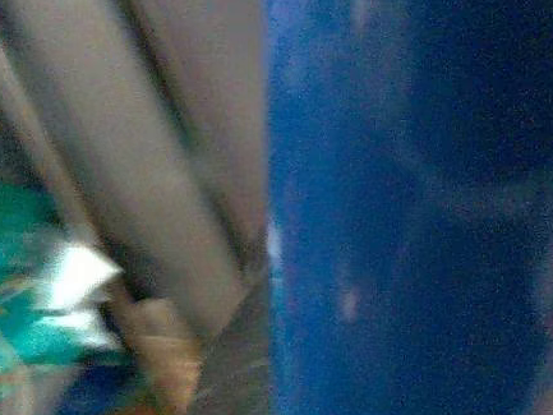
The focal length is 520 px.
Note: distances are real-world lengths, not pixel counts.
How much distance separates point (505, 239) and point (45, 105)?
31.82 inches

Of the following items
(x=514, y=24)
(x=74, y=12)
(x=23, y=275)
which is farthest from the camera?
(x=23, y=275)

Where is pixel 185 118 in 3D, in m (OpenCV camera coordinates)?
(-0.106, -0.105, 0.625)

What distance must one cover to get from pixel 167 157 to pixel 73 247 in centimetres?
25.3

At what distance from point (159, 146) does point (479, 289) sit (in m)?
0.654

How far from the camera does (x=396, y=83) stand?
0.045 m

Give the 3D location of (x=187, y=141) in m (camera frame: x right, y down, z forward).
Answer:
(-0.108, -0.080, 0.640)

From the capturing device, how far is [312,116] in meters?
0.051

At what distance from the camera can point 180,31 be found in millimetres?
605

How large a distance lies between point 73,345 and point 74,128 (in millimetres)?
309

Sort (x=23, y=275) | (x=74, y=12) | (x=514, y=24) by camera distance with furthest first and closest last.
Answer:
(x=23, y=275) → (x=74, y=12) → (x=514, y=24)

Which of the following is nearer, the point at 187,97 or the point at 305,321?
the point at 305,321

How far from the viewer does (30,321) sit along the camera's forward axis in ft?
2.267

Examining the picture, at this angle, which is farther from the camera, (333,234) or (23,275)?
(23,275)

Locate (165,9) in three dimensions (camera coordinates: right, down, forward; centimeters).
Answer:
(-12.2, -21.8, 58.5)

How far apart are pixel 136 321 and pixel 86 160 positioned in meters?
0.312

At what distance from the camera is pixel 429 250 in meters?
0.049

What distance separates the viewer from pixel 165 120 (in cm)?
63.6

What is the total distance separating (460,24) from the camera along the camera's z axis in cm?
4.2

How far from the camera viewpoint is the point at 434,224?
0.157 ft

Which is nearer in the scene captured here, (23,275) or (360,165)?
(360,165)

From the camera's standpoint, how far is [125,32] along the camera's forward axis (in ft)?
1.899

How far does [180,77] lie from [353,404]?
591 millimetres
